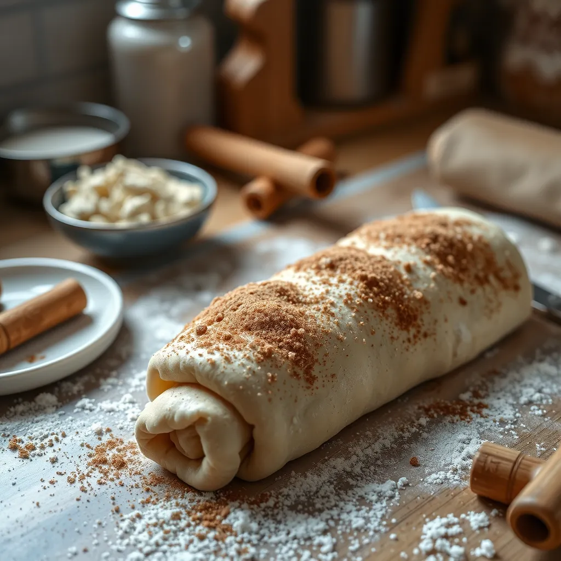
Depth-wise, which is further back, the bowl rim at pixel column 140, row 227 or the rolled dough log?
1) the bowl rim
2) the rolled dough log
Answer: 1)
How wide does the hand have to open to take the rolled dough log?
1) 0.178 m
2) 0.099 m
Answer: 2)
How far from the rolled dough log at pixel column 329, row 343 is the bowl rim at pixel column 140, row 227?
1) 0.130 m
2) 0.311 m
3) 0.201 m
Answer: 3)
